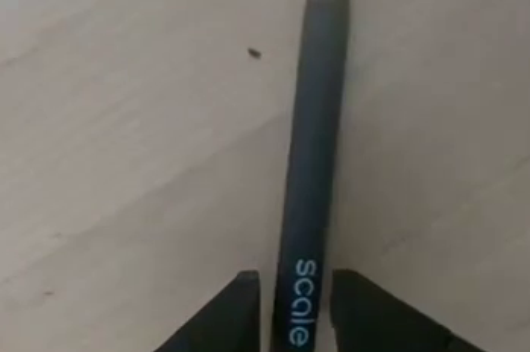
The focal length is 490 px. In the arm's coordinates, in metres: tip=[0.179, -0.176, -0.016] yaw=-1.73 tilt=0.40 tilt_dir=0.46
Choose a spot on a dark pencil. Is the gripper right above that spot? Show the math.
Dark pencil: at (306, 225)
Where the gripper would land: (308, 291)
Offset right in the image ≈ 0.002 m
Offset up in the image ≈ 0.015 m
Image right, in the arm's axes = (cos(yaw), sin(yaw)) = (cos(-1.73), sin(-1.73)) = (-0.159, -0.987)
Image up, in the arm's axes = (-sin(yaw), cos(yaw)) = (0.987, -0.159)
Move = offset right * image right + offset up * image up = 0.002 * (-0.159, -0.987) + 0.015 * (0.987, -0.159) = (0.014, -0.004) m
Goal = tip + move = (0.179, -0.176) + (0.014, -0.004) = (0.193, -0.180) m
Length of the move = sqrt(0.014^2 + (-0.004)^2) = 0.015 m
Lined up (within 0.02 m)? 0.015 < 0.02, so yes
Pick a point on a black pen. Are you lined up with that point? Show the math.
Black pen: at (309, 164)
Where the gripper would land: (308, 291)
Offset right in the image ≈ 0.002 m
Offset up in the image ≈ 0.028 m
Image right, in the arm's axes = (cos(yaw), sin(yaw)) = (cos(-1.73), sin(-1.73)) = (-0.159, -0.987)
Image up, in the arm's axes = (-sin(yaw), cos(yaw)) = (0.987, -0.159)
Move = offset right * image right + offset up * image up = 0.002 * (-0.159, -0.987) + 0.028 * (0.987, -0.159) = (0.027, -0.006) m
Goal = tip + move = (0.179, -0.176) + (0.027, -0.006) = (0.206, -0.182) m
Length of the move = sqrt(0.027^2 + (-0.006)^2) = 0.028 m
Lined up (within 0.02 m)? 0.028 >= 0.02, so no
